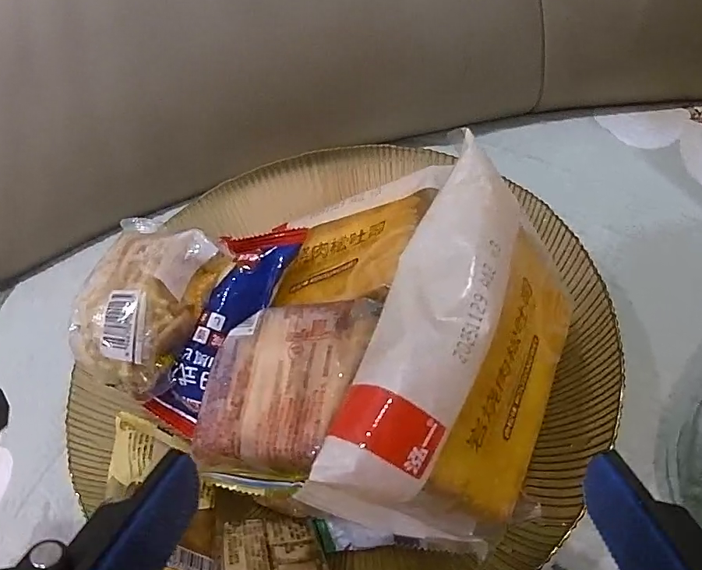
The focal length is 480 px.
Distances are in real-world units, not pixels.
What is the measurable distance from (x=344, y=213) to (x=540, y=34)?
205 millimetres

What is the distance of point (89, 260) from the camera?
0.372 metres

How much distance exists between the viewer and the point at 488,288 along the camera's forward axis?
0.173m

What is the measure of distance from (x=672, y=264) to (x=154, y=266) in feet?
1.016

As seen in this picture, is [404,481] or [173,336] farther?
[173,336]

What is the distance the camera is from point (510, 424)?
0.172 m

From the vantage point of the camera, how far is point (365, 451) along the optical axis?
150 mm

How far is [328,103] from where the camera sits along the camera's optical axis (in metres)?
0.321

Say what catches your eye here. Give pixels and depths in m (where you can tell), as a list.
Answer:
- blue packet (224, 314): 0.232 m
- round gold plate (602, 353): 0.185 m
- yellow bread packet (513, 369): 0.174 m
- pinkish wafer pack (287, 385): 0.182 m
- red band (387, 430)

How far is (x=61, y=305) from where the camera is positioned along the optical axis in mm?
360

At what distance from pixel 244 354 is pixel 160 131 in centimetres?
20.5

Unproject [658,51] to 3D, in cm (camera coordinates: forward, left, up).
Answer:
(30.7, -25.0, 20.5)

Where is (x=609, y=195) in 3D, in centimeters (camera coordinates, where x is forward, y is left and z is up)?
(30.5, -18.4, 6.9)

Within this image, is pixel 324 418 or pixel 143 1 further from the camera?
pixel 143 1

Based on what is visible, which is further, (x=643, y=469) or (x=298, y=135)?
(x=298, y=135)

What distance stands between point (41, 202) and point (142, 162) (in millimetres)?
98

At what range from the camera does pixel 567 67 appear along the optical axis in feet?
1.048

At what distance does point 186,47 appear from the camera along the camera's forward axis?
0.901 feet
